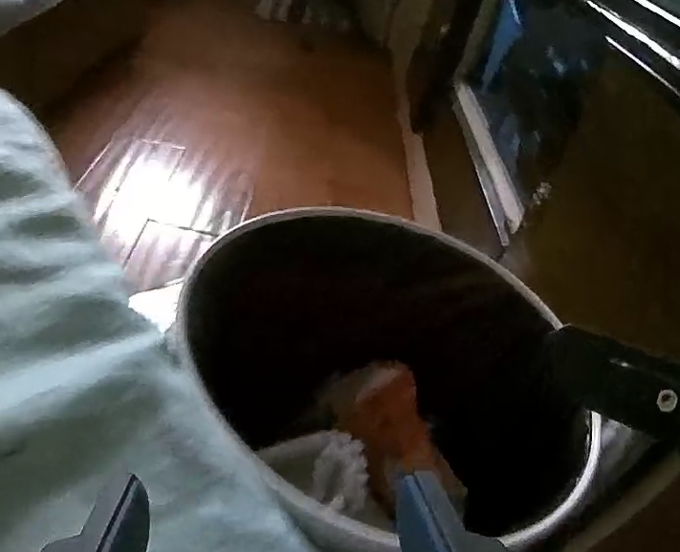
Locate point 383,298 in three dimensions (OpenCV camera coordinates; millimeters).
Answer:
(25, 13, 335)

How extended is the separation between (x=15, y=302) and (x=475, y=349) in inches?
9.46

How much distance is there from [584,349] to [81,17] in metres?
1.343

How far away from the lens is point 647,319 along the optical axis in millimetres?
410

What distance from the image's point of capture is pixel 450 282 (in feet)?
1.078

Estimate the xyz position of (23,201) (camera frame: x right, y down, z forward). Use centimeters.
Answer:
(-13.6, -3.6, 22.9)

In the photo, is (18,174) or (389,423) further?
(389,423)

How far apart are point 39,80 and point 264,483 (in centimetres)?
116.8

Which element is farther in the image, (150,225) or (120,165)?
(120,165)

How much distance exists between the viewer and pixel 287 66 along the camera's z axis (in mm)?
1826

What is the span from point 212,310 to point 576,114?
0.465m

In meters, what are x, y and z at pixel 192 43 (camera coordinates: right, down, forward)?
(-0.462, -0.774, 1.794)

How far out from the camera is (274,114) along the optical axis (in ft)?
4.982

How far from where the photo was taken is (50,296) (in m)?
0.195

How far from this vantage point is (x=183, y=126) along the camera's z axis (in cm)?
134.6

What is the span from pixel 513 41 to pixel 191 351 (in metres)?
0.888

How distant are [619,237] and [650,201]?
4.8 centimetres

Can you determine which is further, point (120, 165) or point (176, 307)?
point (120, 165)

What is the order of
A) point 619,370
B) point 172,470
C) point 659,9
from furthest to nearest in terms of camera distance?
point 659,9
point 172,470
point 619,370

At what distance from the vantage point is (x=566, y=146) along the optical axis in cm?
57.8

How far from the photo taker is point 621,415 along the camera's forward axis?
0.126 m

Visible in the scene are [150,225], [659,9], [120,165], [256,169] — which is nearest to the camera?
[659,9]

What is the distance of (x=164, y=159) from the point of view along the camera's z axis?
1.212 metres
